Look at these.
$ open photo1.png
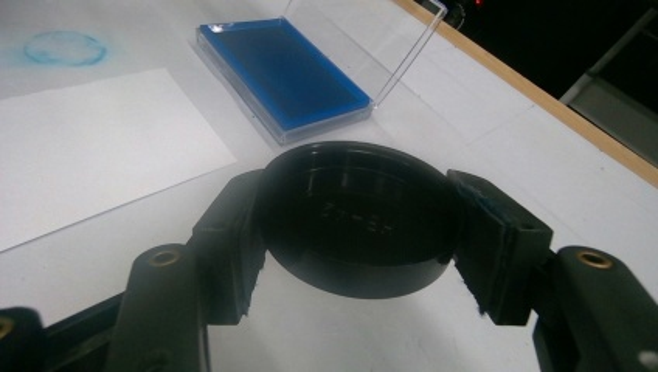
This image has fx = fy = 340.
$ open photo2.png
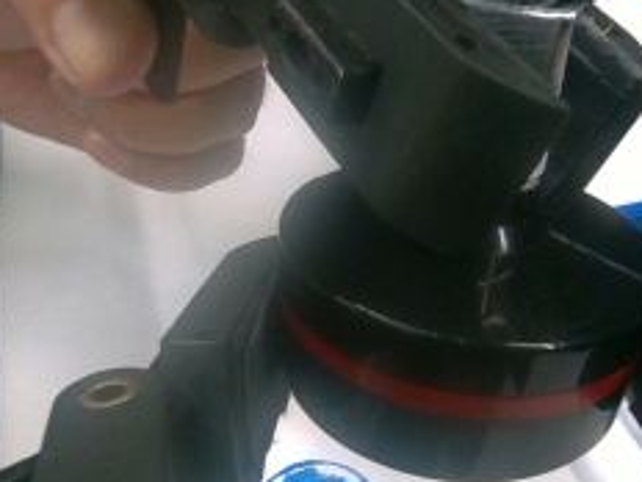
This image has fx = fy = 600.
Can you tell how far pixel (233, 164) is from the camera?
0.169 m.
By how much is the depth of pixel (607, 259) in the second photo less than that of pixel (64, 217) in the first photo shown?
0.085 m.
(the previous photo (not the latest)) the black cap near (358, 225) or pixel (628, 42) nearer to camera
The black cap near (358, 225).
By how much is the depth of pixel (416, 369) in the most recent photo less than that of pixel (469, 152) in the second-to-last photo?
0.215 m.
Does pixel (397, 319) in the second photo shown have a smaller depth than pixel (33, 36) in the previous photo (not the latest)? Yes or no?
Yes.
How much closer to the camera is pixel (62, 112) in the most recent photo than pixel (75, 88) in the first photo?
0.050 m.
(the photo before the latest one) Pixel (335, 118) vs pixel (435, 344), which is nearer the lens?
Pixel (435, 344).
